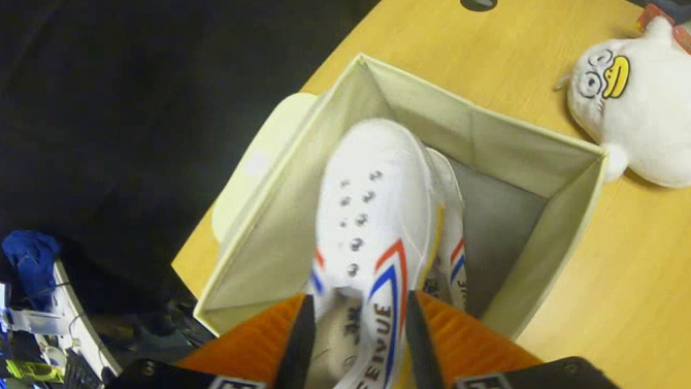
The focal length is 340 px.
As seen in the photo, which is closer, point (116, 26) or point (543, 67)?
point (543, 67)

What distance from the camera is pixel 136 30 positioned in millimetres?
547

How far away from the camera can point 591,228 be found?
0.29m

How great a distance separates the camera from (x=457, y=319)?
0.11 metres

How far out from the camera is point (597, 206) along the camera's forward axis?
291mm

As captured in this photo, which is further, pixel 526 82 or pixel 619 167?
pixel 526 82

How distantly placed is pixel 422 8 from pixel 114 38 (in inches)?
24.65

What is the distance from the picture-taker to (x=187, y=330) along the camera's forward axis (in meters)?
0.80

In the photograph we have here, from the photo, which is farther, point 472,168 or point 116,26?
point 116,26

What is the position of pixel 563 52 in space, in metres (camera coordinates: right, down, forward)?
(0.293, -0.213, 0.346)

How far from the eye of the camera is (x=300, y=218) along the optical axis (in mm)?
278

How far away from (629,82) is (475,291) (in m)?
0.29

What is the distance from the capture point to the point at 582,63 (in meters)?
0.27

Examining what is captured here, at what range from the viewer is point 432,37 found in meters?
0.43

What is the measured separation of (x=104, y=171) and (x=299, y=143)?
751mm

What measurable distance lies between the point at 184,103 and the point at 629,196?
2.983 ft

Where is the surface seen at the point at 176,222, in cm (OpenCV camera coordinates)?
(-53.6, 11.2, 98.4)
